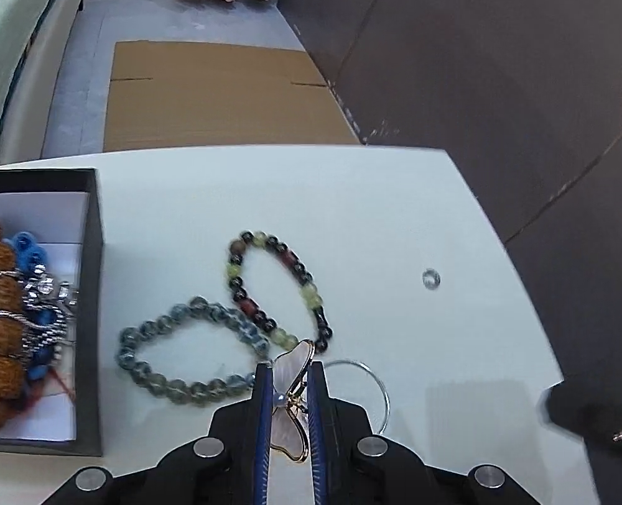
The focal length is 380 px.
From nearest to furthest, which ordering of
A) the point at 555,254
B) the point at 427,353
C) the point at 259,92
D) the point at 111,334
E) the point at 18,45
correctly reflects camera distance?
1. the point at 111,334
2. the point at 427,353
3. the point at 18,45
4. the point at 555,254
5. the point at 259,92

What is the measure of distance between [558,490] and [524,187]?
22.36 inches

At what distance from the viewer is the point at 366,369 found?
0.209 metres

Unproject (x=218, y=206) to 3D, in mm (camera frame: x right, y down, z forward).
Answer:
(-57, -29, 233)

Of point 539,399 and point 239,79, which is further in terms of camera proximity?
point 239,79

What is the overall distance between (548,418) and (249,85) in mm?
1142

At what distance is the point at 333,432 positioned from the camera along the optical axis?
0.084 meters

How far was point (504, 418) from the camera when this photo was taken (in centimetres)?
22.1

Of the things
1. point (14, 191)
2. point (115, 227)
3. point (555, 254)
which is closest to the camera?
point (14, 191)

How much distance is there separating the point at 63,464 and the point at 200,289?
0.384ft

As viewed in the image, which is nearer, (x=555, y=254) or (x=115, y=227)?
(x=115, y=227)

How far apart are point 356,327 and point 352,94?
1.030 meters

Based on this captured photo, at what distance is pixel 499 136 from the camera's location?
0.672 meters

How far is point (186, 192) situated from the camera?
230 mm

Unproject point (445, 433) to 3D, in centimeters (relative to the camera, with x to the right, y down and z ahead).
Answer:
(8.3, 10.7, 20.2)

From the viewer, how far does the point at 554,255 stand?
23.13 inches

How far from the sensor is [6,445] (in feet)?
0.275

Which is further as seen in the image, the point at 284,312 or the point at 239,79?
the point at 239,79

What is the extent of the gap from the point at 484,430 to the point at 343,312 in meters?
0.124

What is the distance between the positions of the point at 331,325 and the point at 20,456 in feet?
0.593

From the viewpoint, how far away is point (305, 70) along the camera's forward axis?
1.222m

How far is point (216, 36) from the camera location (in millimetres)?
1189

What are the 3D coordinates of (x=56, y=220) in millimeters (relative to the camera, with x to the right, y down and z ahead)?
(-126, -18, 160)
